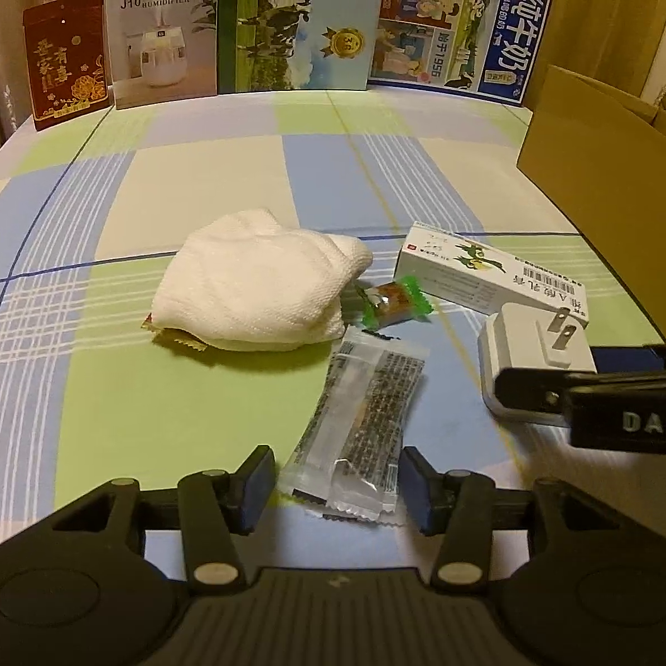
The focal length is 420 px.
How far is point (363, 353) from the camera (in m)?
0.188
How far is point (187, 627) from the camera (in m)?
0.047
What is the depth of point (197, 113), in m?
0.399
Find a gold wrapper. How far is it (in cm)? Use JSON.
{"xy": [176, 335], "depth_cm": 19.5}
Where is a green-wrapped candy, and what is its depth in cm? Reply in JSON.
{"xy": [395, 300], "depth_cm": 23.0}
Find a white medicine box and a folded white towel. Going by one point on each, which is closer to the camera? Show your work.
White medicine box: at (489, 273), depth: about 23.6 cm
Folded white towel: at (260, 289), depth: about 18.3 cm
Comparison: 18.3 < 23.6
Answer: folded white towel
